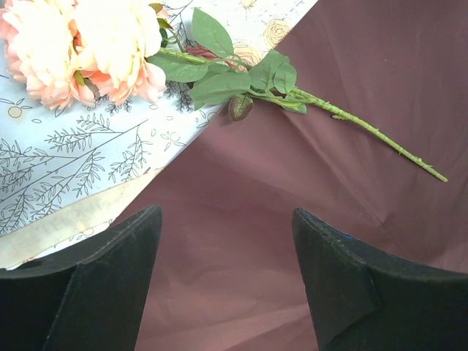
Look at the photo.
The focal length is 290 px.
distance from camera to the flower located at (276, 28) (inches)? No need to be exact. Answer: 10 inches.
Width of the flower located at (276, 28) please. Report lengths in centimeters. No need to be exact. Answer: roughly 2 centimeters
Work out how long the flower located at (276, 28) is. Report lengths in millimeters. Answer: Looks like 25 millimeters.
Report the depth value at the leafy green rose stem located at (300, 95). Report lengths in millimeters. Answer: 246 millimeters from the camera.
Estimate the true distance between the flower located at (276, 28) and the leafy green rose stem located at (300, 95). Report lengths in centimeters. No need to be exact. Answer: Somewhere around 6 centimeters.
